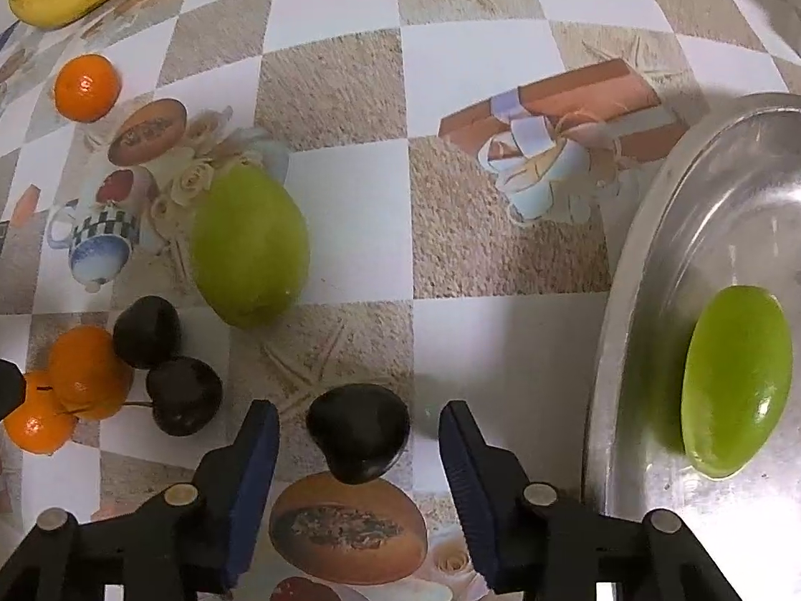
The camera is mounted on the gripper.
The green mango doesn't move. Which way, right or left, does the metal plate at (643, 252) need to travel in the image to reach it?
Left
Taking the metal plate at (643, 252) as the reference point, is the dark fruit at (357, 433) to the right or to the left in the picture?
Left
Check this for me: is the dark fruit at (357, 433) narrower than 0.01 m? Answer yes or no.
No
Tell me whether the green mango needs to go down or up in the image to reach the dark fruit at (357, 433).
Down
